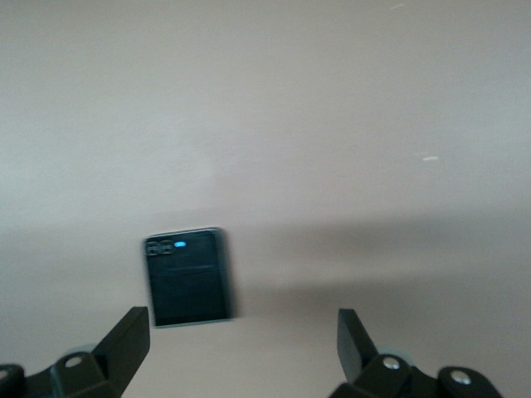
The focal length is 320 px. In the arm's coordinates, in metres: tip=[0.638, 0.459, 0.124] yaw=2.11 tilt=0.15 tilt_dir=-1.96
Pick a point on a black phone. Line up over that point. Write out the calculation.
Black phone: at (187, 264)
Where the gripper would land: (267, 267)
Error right in the picture: about -0.075 m
Error up in the picture: about 0.002 m
Picture right, in the arm's axes = (cos(yaw), sin(yaw)) = (cos(2.11), sin(2.11)) = (-0.513, 0.858)
Picture up, in the arm's axes = (-sin(yaw), cos(yaw)) = (-0.858, -0.513)
Move = error right * picture right + error up * picture up = -0.075 * (-0.513, 0.858) + 0.002 * (-0.858, -0.513) = (0.037, -0.065) m
New position = tip + move = (0.638, 0.459) + (0.037, -0.065) = (0.675, 0.394) m
Distance to move = sqrt(0.037^2 + (-0.065)^2) = 0.075 m
Lined up before the move (within 0.02 m)? 0.075 >= 0.02, so no
